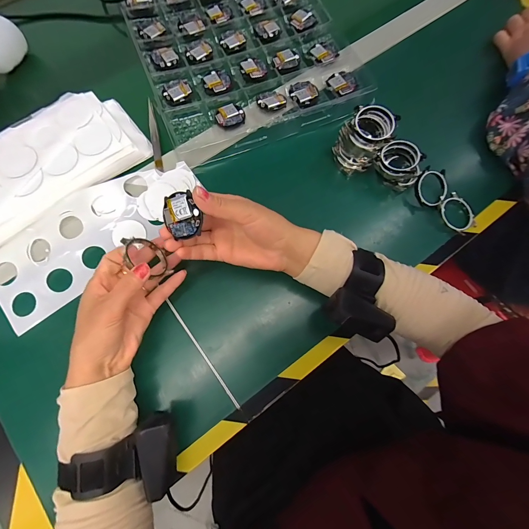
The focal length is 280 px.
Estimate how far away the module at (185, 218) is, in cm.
26.2
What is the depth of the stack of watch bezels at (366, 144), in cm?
35.5
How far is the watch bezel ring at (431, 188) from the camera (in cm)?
37.3
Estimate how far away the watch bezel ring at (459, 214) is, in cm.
36.8
